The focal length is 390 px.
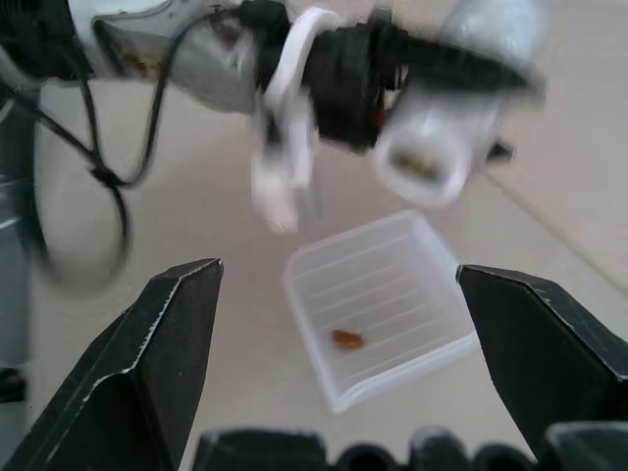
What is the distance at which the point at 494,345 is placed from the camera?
0.086 m

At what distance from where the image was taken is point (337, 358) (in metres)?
0.257

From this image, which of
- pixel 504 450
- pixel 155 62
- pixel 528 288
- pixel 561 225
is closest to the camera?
pixel 504 450

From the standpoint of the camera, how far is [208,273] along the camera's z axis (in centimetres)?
9.1

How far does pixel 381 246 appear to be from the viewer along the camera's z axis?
30.9 centimetres

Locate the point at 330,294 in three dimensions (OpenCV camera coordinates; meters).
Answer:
(0.016, 0.044, 0.287)

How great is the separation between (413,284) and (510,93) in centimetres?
15.6

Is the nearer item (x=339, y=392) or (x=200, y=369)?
(x=200, y=369)

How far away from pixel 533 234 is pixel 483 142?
0.569 ft

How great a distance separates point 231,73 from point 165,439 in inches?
7.37

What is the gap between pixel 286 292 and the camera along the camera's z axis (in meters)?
0.291

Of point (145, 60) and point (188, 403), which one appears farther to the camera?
point (145, 60)

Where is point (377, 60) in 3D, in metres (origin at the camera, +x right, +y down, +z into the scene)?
(0.032, -0.082, 0.180)

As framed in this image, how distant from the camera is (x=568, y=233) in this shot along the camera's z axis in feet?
1.018

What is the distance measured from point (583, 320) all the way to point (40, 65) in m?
0.291

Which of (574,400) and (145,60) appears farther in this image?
(145,60)

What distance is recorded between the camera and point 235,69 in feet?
0.670

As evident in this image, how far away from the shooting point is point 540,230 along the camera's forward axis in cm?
31.4

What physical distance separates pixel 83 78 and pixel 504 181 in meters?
0.341

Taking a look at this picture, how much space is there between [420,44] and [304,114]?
0.203ft

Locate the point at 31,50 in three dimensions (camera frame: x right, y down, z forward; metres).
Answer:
(-0.161, -0.108, 0.225)

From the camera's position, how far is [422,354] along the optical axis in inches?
9.87

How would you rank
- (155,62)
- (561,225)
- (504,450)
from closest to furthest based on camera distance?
1. (504,450)
2. (155,62)
3. (561,225)
